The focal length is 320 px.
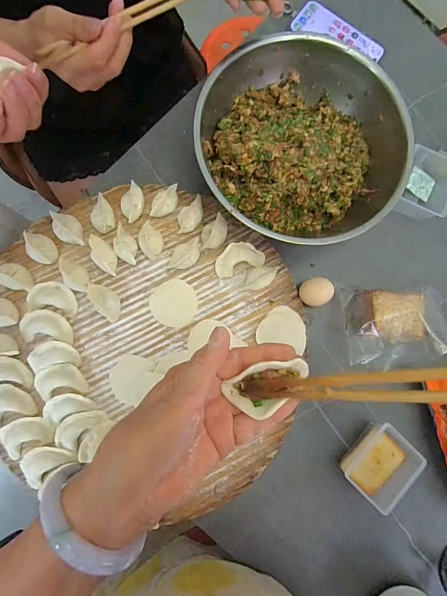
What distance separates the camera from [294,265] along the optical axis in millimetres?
470

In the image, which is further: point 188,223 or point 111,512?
point 188,223

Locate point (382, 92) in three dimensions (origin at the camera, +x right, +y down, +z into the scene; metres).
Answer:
(0.204, -0.263, 0.408)

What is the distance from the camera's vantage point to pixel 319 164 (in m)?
0.427

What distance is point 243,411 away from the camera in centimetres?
23.0

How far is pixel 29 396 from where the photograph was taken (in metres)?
0.402

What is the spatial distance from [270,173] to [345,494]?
449mm

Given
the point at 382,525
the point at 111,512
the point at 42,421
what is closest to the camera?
the point at 111,512

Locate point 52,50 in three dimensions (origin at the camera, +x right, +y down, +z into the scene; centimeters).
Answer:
(-17.1, -24.7, 31.8)

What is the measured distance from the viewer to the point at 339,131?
429 mm

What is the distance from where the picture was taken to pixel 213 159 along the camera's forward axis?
1.421ft

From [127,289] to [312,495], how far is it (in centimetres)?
37.6

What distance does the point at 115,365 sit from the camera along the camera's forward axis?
419mm

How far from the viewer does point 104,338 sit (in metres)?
0.420

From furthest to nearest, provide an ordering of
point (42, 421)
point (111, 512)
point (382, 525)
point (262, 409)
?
point (382, 525), point (42, 421), point (262, 409), point (111, 512)

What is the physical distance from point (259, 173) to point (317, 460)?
40.5 centimetres

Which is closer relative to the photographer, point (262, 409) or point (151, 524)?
point (151, 524)

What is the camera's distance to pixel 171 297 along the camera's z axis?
1.407ft

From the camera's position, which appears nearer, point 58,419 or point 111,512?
point 111,512

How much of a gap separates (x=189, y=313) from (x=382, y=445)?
31.5cm

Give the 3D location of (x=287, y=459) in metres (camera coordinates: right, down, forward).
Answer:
(0.089, 0.224, 0.442)

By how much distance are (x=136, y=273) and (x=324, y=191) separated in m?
0.278

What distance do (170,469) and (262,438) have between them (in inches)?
10.35
